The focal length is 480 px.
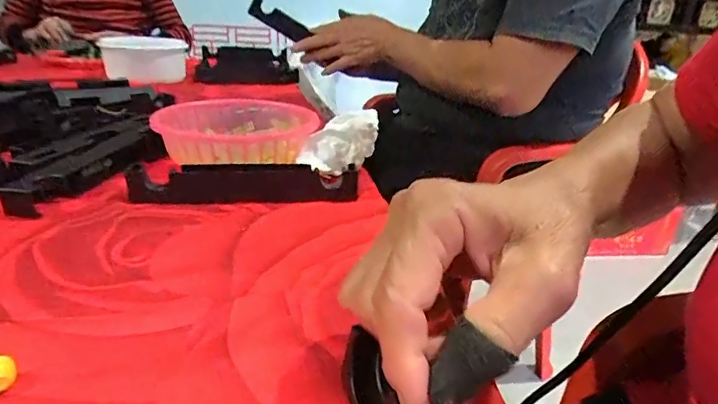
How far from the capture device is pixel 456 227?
0.598ft

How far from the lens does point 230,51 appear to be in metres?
1.043

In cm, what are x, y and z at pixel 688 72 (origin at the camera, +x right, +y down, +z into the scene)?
(20.8, -8.2, 30.1)

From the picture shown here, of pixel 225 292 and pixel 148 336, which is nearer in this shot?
pixel 148 336

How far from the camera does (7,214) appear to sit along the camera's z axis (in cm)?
37.6

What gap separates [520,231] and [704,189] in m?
0.220

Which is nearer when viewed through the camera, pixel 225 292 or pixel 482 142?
pixel 225 292

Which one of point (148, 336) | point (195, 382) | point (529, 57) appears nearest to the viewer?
point (195, 382)

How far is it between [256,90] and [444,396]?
0.800 m

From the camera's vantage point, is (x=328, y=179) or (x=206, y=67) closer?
(x=328, y=179)

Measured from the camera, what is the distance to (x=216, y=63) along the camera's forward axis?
1.020 m

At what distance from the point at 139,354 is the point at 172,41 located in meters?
0.784

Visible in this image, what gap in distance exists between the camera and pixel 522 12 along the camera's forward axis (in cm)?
60.4

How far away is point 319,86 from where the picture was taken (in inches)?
33.02

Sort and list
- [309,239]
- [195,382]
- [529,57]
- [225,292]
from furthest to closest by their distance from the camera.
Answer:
[529,57] > [309,239] > [225,292] > [195,382]

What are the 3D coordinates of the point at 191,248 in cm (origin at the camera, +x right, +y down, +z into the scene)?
(-11.8, 3.3, 33.7)

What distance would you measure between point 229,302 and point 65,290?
99 mm

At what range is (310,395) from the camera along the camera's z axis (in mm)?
218

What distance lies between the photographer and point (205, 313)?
266 millimetres

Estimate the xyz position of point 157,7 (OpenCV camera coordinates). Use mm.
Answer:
(-537, -518, 1273)

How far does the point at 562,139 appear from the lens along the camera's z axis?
0.684 metres

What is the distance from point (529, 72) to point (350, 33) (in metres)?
0.294

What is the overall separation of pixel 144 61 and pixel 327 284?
0.722m
